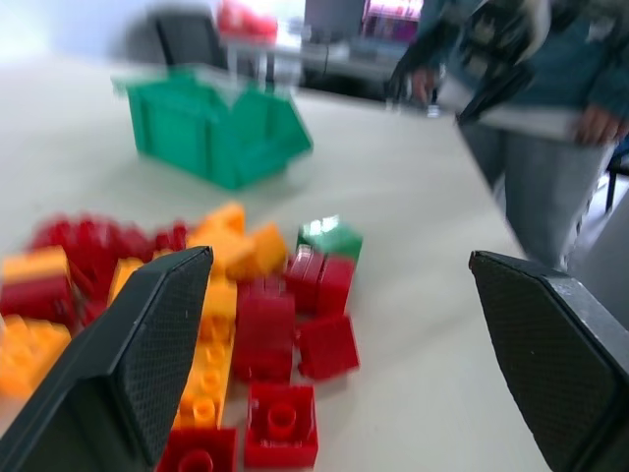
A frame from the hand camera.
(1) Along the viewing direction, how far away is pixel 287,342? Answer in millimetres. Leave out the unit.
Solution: 202
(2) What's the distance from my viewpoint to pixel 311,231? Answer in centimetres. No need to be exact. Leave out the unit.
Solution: 28
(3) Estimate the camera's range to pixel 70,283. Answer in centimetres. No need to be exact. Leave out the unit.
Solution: 21
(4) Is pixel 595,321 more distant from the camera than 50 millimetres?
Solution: yes
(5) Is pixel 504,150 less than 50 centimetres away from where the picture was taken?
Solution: no
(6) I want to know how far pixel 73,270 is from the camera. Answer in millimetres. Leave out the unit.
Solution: 219
